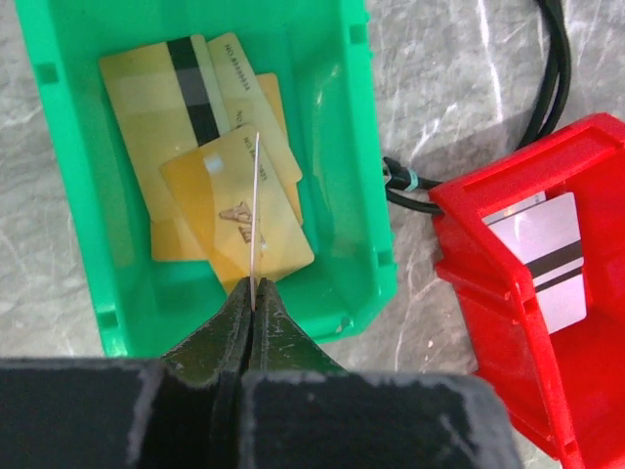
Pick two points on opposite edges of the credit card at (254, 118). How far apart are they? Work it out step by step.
Real size ~ 8.8 cm
Edge pixels: (215, 39), (292, 193)
Size in pixels = sqrt((292 - 215)**2 + (193 - 39)**2) = 172 px
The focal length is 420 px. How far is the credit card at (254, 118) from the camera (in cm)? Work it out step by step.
Distance from the camera = focal length * real size / size in pixels = 420 * 8.8 / 172 = 21.5 cm
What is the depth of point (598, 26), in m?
0.267
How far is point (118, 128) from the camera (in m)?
0.216
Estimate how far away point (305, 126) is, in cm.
22.7
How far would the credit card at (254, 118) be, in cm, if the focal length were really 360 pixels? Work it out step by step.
Distance from the camera = focal length * real size / size in pixels = 360 * 8.8 / 172 = 18.4 cm
